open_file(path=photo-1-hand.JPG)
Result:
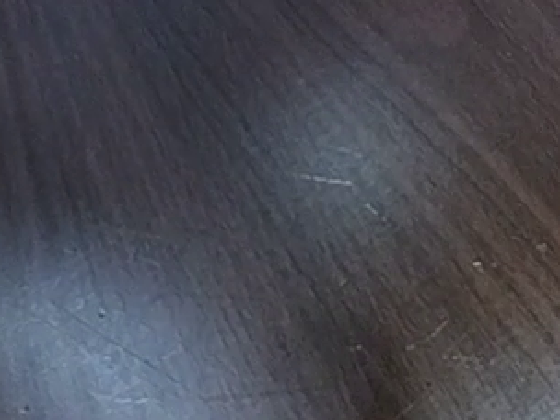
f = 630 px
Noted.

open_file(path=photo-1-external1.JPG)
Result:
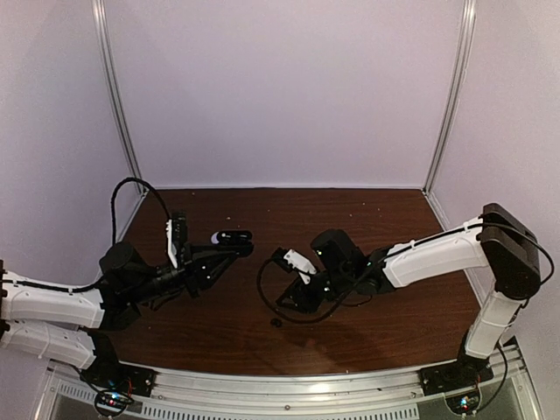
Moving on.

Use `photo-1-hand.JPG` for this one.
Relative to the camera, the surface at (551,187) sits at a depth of 16 cm.
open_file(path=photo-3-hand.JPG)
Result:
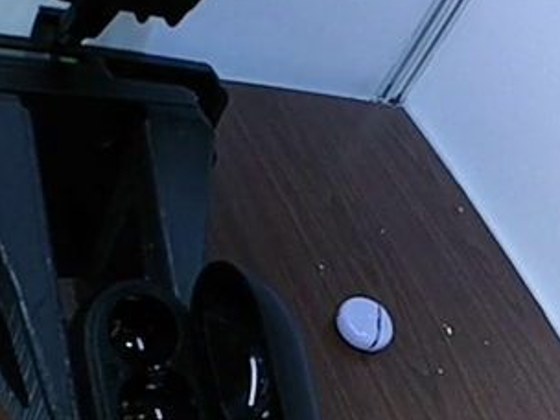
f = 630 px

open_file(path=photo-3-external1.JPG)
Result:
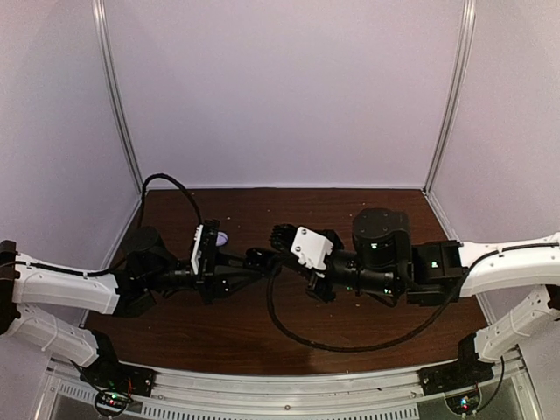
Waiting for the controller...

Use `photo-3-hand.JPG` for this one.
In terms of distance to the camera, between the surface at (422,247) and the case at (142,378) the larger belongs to the surface at (422,247).
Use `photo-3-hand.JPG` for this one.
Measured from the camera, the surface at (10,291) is 11 cm away.
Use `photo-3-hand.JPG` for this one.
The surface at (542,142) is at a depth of 72 cm.
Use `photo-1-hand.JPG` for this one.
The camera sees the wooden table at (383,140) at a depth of 18 cm.
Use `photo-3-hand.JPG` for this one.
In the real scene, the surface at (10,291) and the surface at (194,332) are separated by 4 cm, point to point.
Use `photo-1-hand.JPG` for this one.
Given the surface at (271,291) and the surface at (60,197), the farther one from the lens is the surface at (60,197).
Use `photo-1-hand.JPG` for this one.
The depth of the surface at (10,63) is 24 cm.
